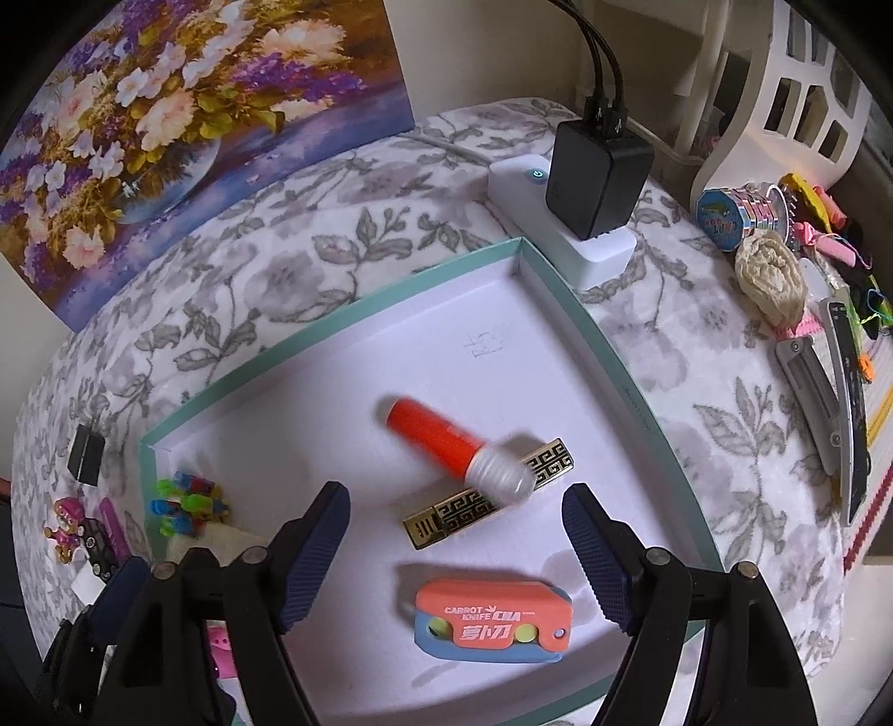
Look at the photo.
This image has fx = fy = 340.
**Question:** gripper aperture needed for the orange glue bottle seen at (481, 464)?
**Answer:** 20 mm

**Question:** Which is nearer in depth, the floral blanket seen at (385, 210) or the orange glue bottle seen at (481, 464)?
**Answer:** the orange glue bottle

